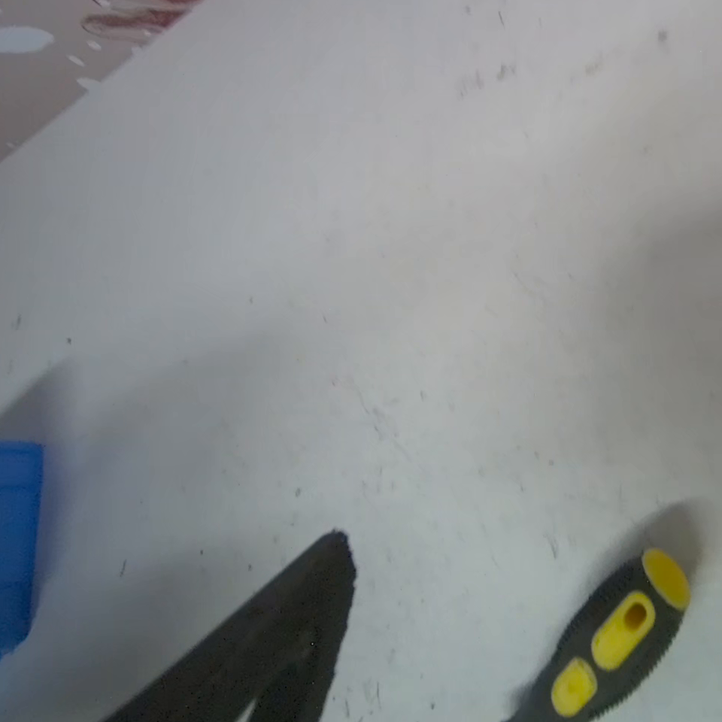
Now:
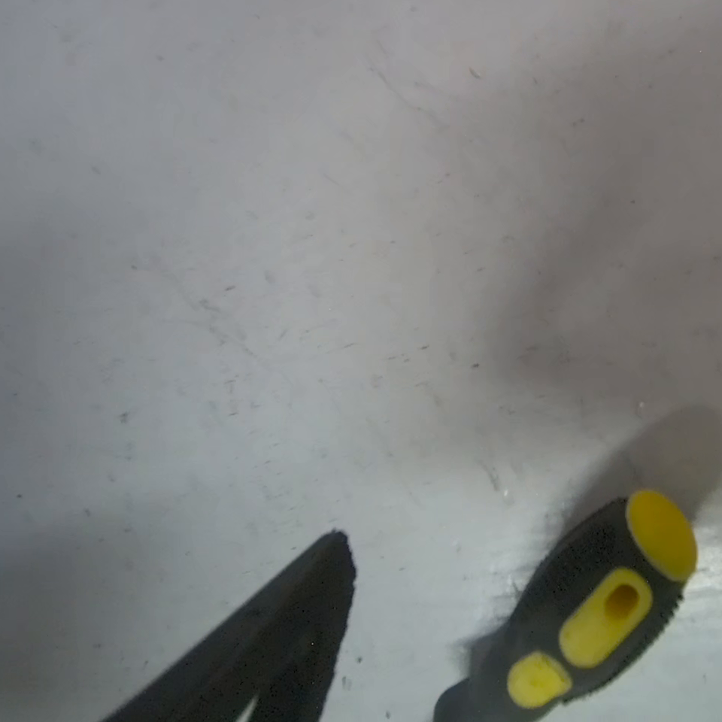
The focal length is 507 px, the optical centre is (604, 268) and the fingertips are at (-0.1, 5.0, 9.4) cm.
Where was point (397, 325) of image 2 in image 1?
[502, 431]
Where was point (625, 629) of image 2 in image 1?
[637, 637]
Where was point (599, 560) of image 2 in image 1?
[622, 586]
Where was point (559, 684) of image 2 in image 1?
[588, 688]
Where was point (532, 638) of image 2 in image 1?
[571, 649]
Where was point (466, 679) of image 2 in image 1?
[516, 713]
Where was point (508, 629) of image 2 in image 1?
[553, 658]
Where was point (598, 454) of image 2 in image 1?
[628, 531]
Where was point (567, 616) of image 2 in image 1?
[597, 627]
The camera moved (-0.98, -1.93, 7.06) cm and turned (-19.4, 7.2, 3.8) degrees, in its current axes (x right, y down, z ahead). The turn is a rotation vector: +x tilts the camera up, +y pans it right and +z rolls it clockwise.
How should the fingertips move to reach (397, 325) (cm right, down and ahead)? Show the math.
Match in image 1: (502, 431)
Lens distortion: small, but non-square pixels can throw off triangulation
Estimated depth ~ 13.4 cm
Right of the camera = (x - centre x) * depth / focal length = (397 - 604) * 13.4 / 507 = -5.5 cm
Down from the camera = (y - centre y) * depth / focal length = (325 - 268) * 13.4 / 507 = 1.5 cm
Offset = (right, down, depth) - fingertips = (-5.5, 1.5, 13.4) - (-0.1, 5.0, 9.4) = (-5.4, -3.5, 4.0) cm
Between the fingers? no
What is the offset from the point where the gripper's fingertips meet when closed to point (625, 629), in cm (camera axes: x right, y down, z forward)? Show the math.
Match in image 1: (637, 637)
Lens distortion: small
Without the rotation = (637, 637) rotated by (19.4, -7.2, -3.8) degrees = (588, 419)
Parallax in y = 419 - 629 = -210 px
Pixels from centre = 419 - 268 = 151 px
Depth = (focal length * move down - pixels from centre * move ahead) / parallax = (507 * (-1.93) - 151 * 7.06) / (-210) = (-978.51 - 1066.06) / (-210) = -2044.57 / (-210) = 9.7 cm
Right of the camera ~ 0.4 cm
Down from the camera ~ 6.5 cm
Offset = (right, down, depth) - fingertips = (0.4, 6.5, 9.7) - (-0.1, 5.0, 9.4) = (0.5, 1.5, 0.3) cm
Between the fingers? maybe
